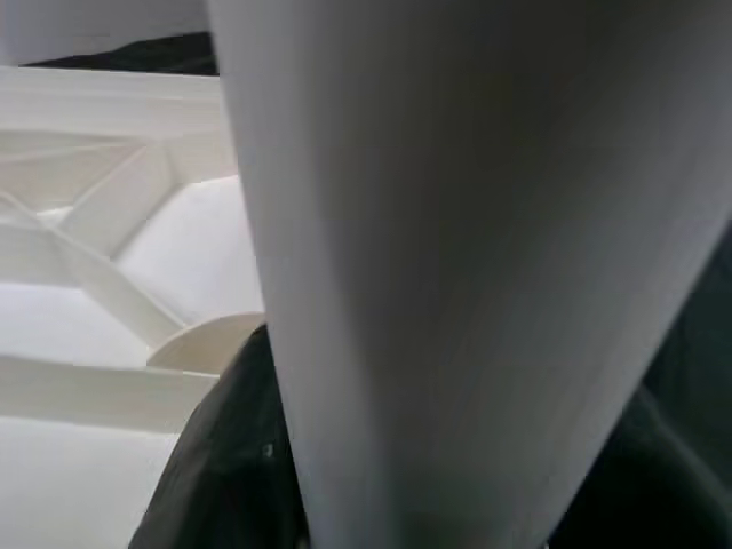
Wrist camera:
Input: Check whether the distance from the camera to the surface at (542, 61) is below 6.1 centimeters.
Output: yes
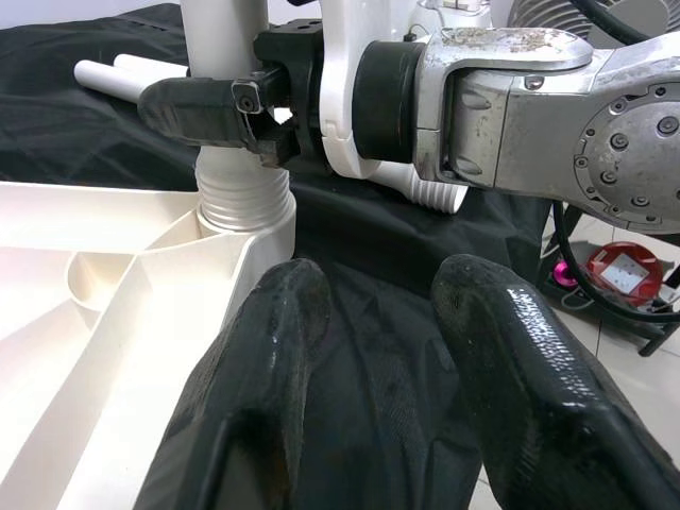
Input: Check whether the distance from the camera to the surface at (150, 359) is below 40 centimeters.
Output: yes
